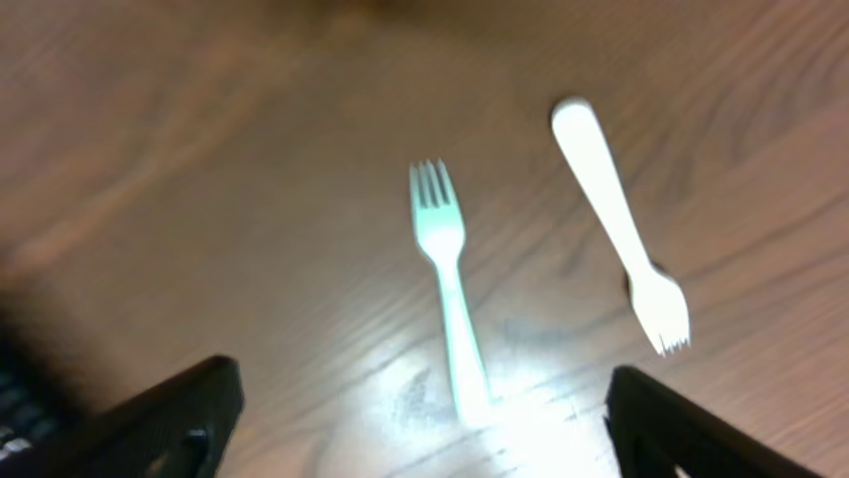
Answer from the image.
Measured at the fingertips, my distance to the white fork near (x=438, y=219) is 6 inches.
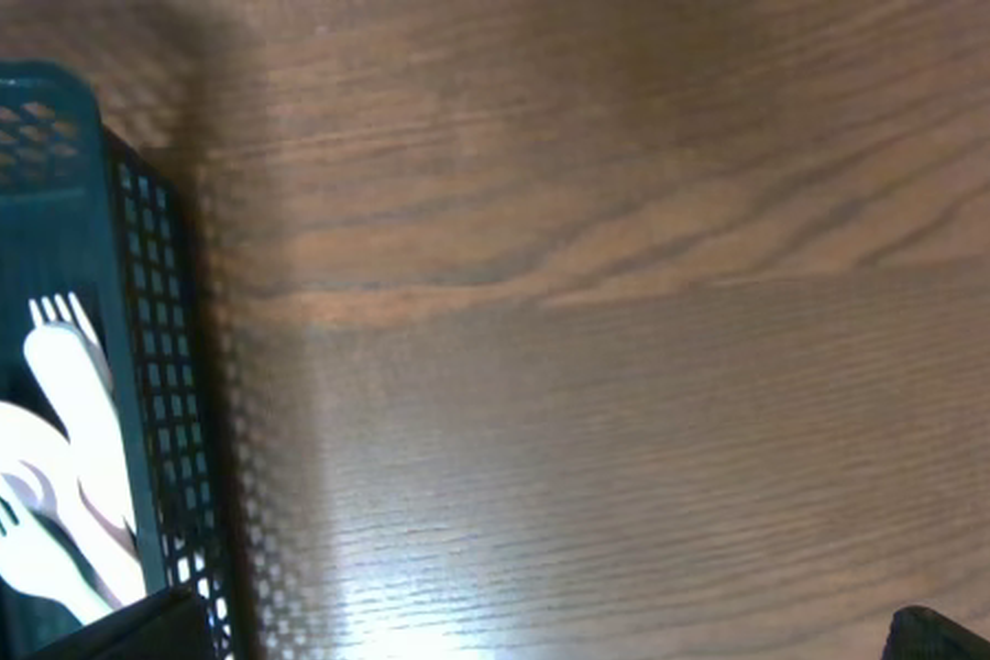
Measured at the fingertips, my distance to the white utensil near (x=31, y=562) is 11 inches.
